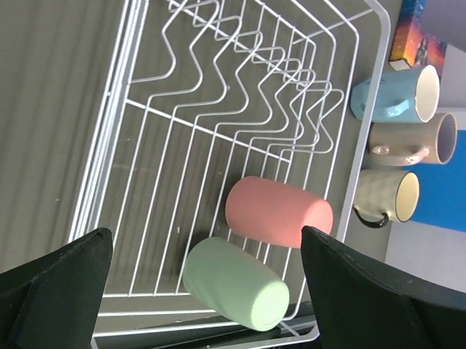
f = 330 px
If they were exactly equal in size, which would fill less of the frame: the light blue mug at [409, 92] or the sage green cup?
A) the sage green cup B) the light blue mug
B
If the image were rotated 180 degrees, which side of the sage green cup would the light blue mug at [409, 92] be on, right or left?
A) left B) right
A
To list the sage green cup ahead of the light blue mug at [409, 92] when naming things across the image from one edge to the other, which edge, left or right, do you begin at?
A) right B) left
B
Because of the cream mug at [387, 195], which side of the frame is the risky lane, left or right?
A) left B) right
B
